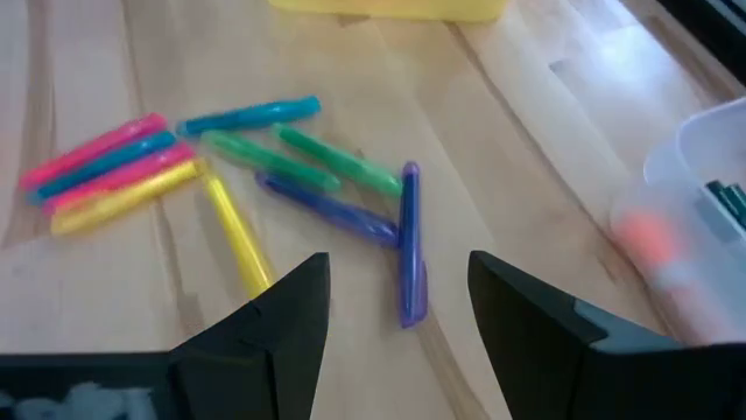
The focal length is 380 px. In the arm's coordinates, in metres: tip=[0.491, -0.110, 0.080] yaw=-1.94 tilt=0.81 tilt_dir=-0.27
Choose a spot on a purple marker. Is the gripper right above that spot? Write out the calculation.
Purple marker: pixel (413, 273)
Where the gripper would land: (408, 317)
Gap right in the picture ≈ 0.004 m
Gap up in the picture ≈ 0.021 m
Picture right, in the arm's axes = (cos(yaw), sin(yaw)) = (cos(-1.94), sin(-1.94)) = (-0.361, -0.933)
Picture up, in the arm's axes = (-sin(yaw), cos(yaw)) = (0.933, -0.361)
Move = gap right × picture right + gap up × picture up = 0.004 × (-0.361, -0.933) + 0.021 × (0.933, -0.361) = (0.018, -0.011) m
Goal = tip + move = (0.491, -0.110) + (0.018, -0.011) = (0.509, -0.121) m
Distance to move = √(0.018² + (-0.011)²) = 0.021 m
Lined up (within 0.02 m)? 0.021 ≥ 0.02, so no
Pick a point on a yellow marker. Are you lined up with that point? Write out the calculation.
Yellow marker: pixel (74, 219)
Where the gripper would land: (408, 317)
Gap right in the picture ≈ -0.181 m
Gap up in the picture ≈ 0.051 m
Picture right, in the arm's axes = (cos(yaw), sin(yaw)) = (cos(-1.94), sin(-1.94)) = (-0.361, -0.933)
Picture up, in the arm's axes = (-sin(yaw), cos(yaw)) = (0.933, -0.361)
Move = gap right × picture right + gap up × picture up = -0.181 × (-0.361, -0.933) + 0.051 × (0.933, -0.361) = (0.113, 0.150) m
Goal = tip + move = (0.491, -0.110) + (0.113, 0.150) = (0.604, 0.040) m
Distance to move = √(0.113² + 0.150²) = 0.188 m
Lined up (within 0.02 m)? 0.188 ≥ 0.02, so no
